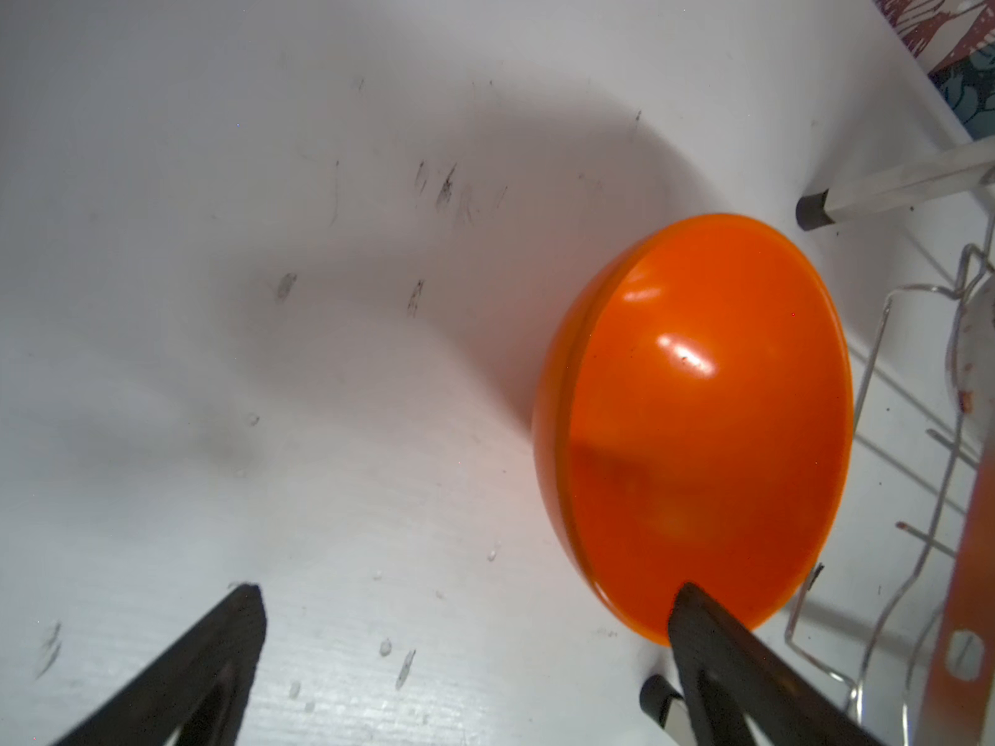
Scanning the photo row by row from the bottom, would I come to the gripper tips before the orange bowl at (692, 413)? yes
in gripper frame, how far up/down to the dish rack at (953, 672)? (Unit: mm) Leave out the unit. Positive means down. 38
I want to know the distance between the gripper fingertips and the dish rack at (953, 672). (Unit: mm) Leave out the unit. 144
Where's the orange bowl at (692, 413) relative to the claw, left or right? right
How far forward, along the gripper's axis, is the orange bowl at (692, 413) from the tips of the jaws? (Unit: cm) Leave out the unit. 6.9
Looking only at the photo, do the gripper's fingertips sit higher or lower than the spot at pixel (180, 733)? higher
